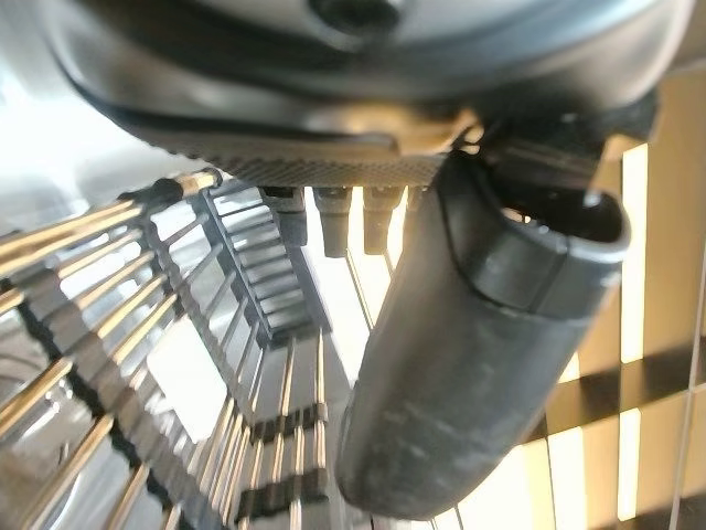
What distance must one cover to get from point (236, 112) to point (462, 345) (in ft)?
0.16

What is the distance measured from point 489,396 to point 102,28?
0.254 ft

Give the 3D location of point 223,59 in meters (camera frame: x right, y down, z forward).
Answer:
(-0.018, -0.028, 0.042)

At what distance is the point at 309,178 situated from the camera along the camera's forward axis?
0.265 ft

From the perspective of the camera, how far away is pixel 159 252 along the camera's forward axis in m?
0.20

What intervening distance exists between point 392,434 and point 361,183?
60 mm

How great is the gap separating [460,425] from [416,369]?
15 millimetres

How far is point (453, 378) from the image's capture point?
0.06 metres

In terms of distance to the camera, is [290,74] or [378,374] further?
[378,374]

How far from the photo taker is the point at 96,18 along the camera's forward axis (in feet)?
0.13

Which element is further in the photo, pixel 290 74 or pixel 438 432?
pixel 438 432

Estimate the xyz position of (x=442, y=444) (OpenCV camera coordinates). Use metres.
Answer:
(0.015, 0.033, 0.067)

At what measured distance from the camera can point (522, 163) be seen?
5.1 cm

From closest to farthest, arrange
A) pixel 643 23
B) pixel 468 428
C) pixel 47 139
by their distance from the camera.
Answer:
pixel 643 23, pixel 468 428, pixel 47 139

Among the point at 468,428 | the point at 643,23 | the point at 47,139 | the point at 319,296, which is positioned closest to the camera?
the point at 643,23

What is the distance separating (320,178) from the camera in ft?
0.27

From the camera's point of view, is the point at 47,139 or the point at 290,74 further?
the point at 47,139

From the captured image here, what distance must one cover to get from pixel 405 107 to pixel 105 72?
4.2 centimetres

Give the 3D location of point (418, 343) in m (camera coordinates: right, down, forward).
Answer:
(0.009, 0.012, 0.059)

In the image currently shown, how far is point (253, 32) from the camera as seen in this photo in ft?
0.13

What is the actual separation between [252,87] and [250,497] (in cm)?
21.7

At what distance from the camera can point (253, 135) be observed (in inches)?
2.11

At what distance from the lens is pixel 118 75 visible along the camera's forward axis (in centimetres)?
4.6
